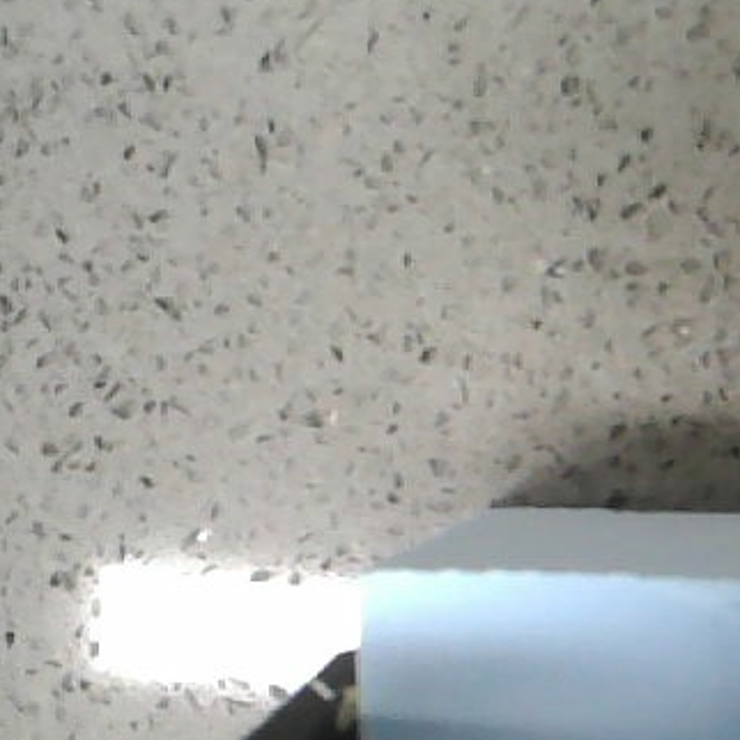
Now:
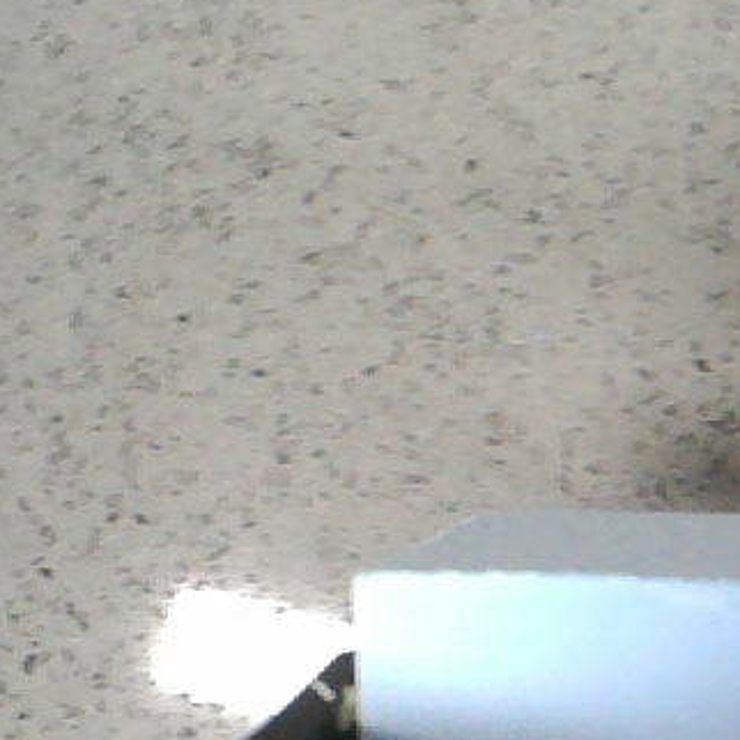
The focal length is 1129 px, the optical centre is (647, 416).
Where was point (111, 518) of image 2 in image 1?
out of view
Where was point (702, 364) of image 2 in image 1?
out of view
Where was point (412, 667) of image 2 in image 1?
moved
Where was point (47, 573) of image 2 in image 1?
out of view
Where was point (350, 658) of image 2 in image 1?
on the gripper
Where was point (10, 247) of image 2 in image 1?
out of view
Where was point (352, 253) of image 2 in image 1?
out of view
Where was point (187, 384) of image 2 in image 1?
out of view
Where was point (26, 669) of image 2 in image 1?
out of view
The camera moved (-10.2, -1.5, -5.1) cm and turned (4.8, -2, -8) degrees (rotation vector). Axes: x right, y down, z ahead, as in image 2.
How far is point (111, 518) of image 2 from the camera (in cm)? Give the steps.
In image 1: out of view, so can't triangulate
Estimated depth ≈ 22.4 cm
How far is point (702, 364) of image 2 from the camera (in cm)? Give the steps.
In image 1: out of view, so can't triangulate
Estimated depth ≈ 22.0 cm
